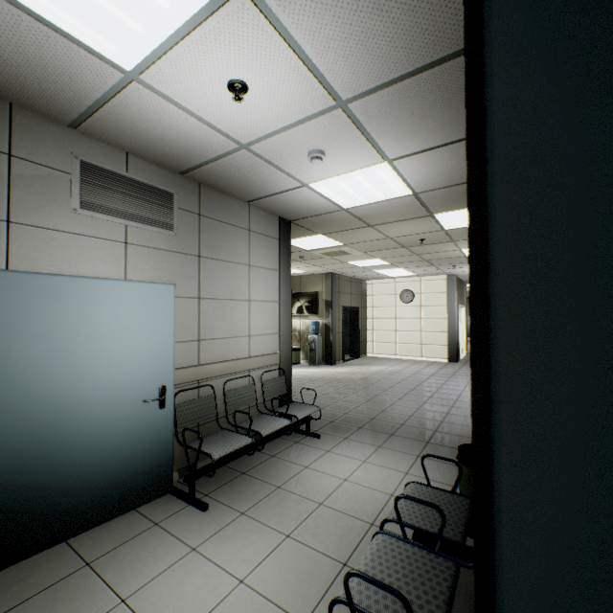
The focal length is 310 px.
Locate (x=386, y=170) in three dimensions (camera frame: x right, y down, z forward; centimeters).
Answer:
(86, -145, 328)

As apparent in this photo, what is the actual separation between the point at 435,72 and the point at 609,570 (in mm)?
2485

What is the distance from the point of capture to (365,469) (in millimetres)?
3469

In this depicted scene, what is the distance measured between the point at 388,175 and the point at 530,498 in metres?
3.60

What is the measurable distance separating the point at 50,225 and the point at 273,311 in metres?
2.79

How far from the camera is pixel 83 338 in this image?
245 centimetres

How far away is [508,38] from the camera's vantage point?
28 cm

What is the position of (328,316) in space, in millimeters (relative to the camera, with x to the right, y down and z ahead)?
(764, 357, 10867)

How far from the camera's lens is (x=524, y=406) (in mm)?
263

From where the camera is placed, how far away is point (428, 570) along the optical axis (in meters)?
1.53

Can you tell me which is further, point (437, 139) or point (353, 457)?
point (353, 457)

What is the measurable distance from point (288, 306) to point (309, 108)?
3.03 meters

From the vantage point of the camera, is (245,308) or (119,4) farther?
(245,308)

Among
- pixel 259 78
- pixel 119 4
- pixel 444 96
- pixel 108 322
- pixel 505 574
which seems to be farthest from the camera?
pixel 108 322

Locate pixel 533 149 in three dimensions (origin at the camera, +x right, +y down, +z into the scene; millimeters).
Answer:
(195, -135, 264)

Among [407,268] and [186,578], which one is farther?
[407,268]

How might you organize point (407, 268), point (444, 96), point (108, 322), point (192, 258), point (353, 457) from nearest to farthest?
point (444, 96)
point (108, 322)
point (192, 258)
point (353, 457)
point (407, 268)

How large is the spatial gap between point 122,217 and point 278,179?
165 cm

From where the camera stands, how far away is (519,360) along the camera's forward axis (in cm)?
27

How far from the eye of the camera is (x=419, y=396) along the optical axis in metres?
6.65

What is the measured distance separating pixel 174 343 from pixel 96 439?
3.23ft

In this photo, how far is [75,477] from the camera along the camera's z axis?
7.84 ft

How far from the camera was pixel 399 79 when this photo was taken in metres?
2.03
